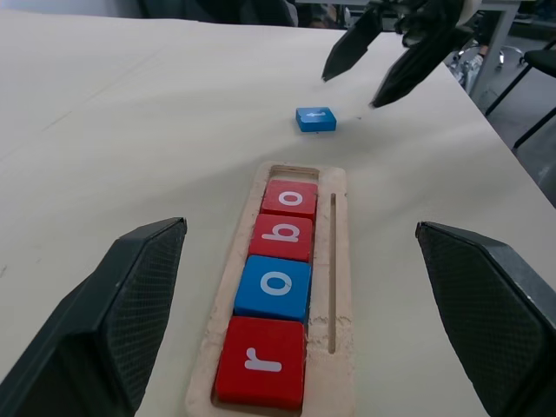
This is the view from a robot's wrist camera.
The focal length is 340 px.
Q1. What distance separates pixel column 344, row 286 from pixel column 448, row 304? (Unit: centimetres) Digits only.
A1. 6.8

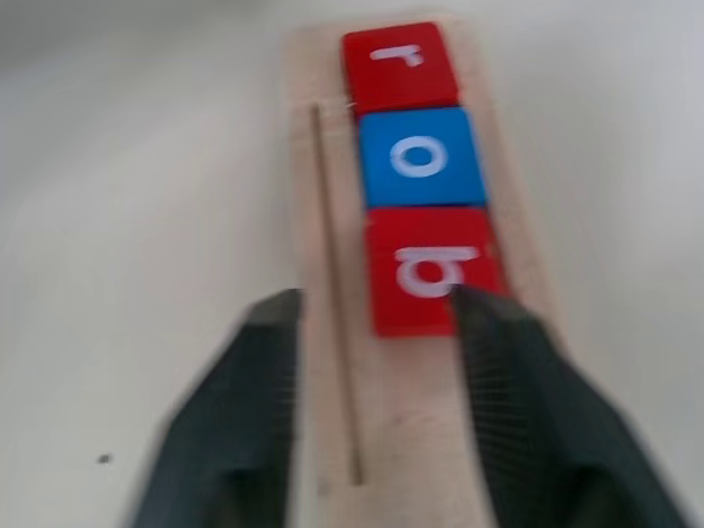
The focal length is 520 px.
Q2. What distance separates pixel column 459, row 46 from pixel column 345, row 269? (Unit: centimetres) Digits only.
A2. 8.6

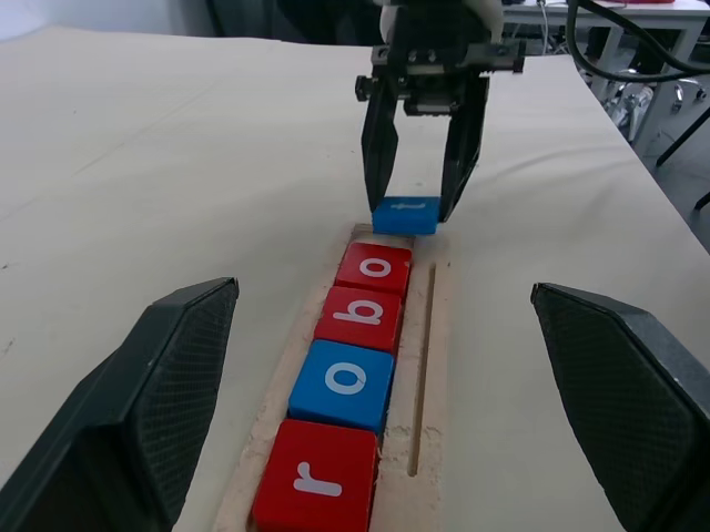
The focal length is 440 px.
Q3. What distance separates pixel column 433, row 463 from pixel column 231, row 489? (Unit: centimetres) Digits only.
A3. 5.6

